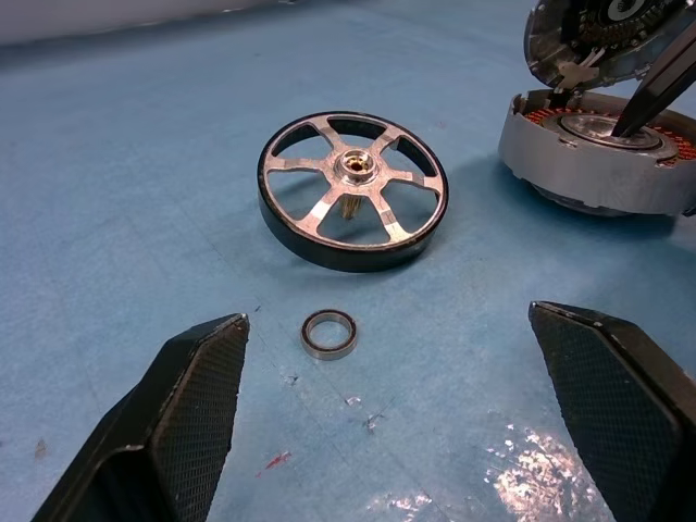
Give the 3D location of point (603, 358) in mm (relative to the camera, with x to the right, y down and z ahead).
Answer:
(45, 16, 76)

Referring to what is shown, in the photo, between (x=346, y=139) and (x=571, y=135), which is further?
(x=346, y=139)

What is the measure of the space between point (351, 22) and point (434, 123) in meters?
0.24

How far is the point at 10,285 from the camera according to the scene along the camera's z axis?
168mm

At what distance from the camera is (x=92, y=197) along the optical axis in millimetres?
213

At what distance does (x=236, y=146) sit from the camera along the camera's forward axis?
256 millimetres

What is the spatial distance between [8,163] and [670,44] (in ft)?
1.10

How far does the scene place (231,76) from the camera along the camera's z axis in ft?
1.12

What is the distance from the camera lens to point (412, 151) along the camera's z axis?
212mm

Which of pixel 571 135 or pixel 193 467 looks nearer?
pixel 193 467

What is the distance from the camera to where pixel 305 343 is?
148 millimetres

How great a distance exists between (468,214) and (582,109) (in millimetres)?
98

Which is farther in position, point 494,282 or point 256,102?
point 256,102

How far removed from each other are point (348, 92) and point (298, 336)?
8.96 inches

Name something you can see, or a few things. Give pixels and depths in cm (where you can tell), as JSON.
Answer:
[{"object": "small loose ring washer", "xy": [328, 334]}, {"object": "lid", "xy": [604, 38], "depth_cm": 20.1}]

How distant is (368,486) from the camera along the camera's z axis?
0.12 metres

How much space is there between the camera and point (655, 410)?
63mm

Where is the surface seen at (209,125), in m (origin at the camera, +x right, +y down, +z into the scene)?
(-0.090, -0.091, 0.275)
